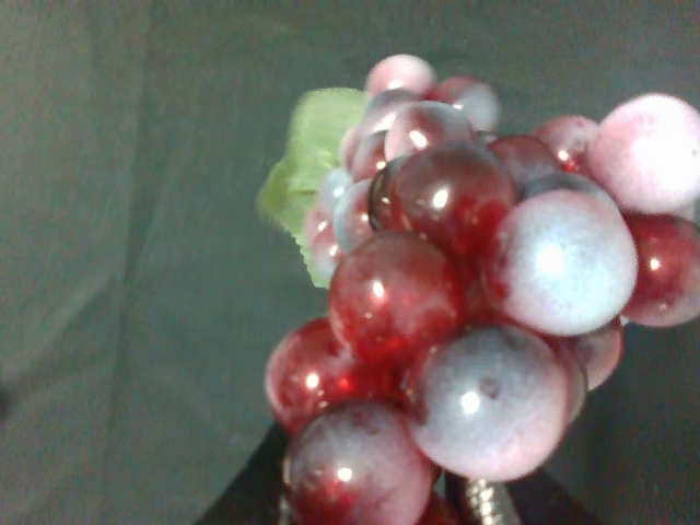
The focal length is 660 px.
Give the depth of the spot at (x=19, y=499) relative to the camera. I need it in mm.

Approximately 278mm

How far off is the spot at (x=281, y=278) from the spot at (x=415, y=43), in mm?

Approximately 109mm

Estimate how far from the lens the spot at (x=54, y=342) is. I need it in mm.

Approximately 273mm

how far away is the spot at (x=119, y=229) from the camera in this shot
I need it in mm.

Approximately 270mm

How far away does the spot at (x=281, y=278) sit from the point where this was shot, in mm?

Approximately 274mm

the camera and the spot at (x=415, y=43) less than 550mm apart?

Yep

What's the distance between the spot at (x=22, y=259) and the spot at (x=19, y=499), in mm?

Approximately 100mm

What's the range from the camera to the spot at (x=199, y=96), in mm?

Approximately 267mm

